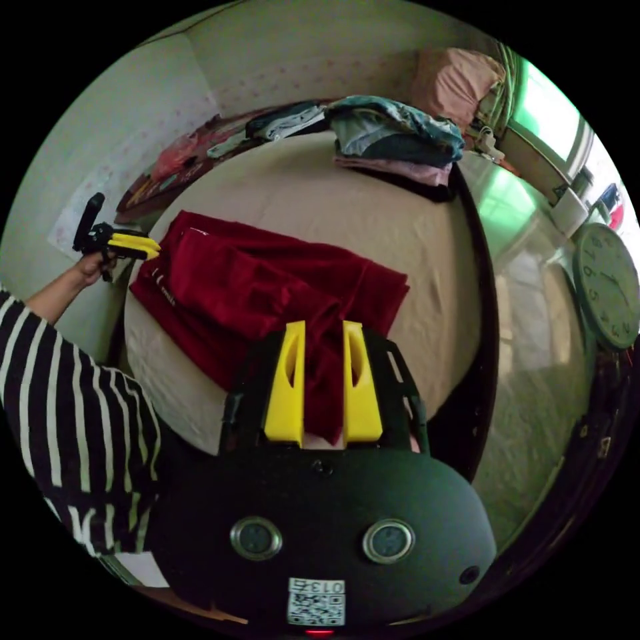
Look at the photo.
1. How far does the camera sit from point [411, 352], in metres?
Point [411, 352] sits about 0.231 m away.
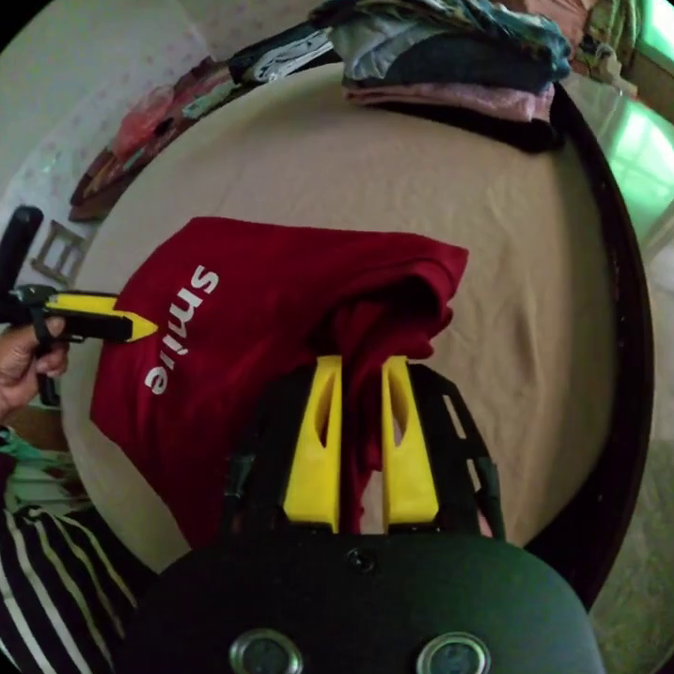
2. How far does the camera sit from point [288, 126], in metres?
Point [288, 126] sits about 0.334 m away.
